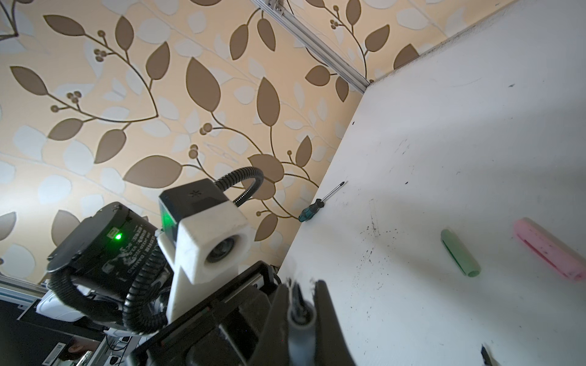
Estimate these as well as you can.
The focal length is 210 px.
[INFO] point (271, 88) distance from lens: 715mm
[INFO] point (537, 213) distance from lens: 209mm
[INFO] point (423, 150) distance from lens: 380mm
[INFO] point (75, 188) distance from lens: 570mm
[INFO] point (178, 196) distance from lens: 113mm
